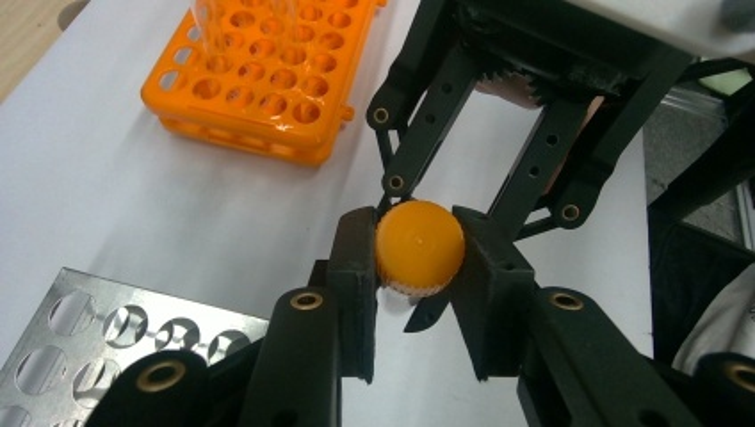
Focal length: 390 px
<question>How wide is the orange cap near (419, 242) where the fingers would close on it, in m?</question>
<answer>I'd say 0.02 m.</answer>
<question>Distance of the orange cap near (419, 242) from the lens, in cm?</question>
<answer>Looks like 8 cm.</answer>
